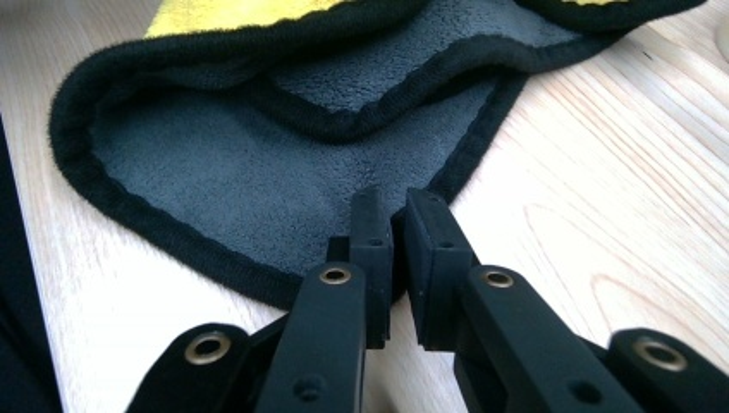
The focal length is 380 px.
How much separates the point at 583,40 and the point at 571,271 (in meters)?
0.112

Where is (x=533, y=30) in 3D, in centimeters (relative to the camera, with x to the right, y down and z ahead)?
(7.3, -7.5, 15.9)

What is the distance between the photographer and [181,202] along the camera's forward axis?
101 mm

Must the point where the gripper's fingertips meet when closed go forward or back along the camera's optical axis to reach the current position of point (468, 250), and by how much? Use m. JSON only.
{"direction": "back", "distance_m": 0.041}

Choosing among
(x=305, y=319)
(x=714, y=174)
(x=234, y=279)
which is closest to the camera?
(x=305, y=319)

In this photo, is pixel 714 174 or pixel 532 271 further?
pixel 714 174

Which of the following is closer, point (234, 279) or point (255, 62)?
point (234, 279)

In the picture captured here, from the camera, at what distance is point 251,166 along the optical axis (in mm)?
109

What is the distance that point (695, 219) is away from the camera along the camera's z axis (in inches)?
5.03

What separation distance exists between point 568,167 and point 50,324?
0.169 meters

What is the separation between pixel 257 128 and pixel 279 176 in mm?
21

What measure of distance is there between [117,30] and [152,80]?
0.250ft

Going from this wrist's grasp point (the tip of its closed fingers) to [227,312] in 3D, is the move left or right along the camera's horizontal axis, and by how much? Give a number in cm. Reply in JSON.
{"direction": "left", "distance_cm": 4.5}

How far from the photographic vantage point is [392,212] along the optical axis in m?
0.103

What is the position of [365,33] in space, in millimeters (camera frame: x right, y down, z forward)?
(1, -61, 131)

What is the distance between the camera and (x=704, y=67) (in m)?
0.170

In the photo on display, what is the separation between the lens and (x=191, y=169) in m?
0.105

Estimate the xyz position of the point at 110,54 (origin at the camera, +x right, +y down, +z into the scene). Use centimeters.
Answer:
(-6.8, -4.1, 9.9)

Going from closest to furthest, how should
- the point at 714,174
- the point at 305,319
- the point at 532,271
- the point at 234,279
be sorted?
the point at 305,319
the point at 234,279
the point at 532,271
the point at 714,174

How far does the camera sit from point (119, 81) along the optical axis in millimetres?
104

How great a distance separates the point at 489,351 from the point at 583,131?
0.397 feet

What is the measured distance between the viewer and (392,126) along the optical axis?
125mm

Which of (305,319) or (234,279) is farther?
(234,279)

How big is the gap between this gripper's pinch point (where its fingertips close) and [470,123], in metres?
0.048

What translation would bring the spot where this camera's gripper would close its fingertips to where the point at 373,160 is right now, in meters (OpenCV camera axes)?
(-0.006, -0.020, 0.003)

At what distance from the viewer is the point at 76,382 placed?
94mm

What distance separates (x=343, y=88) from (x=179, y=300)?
0.279 ft
